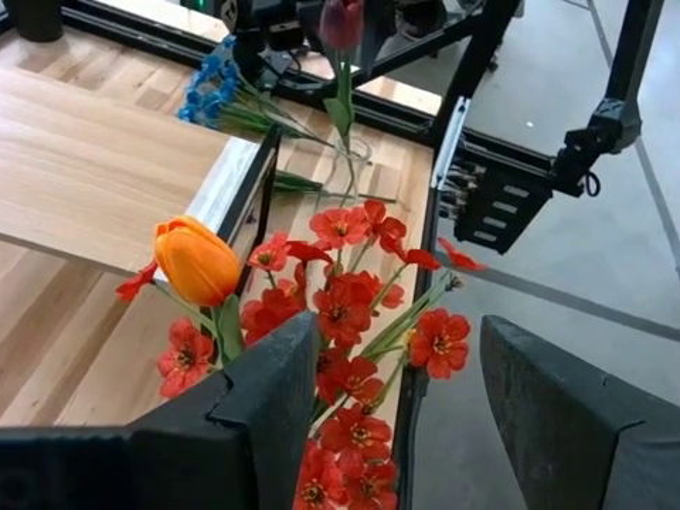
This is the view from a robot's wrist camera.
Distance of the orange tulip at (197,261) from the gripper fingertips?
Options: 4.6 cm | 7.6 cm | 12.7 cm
12.7 cm
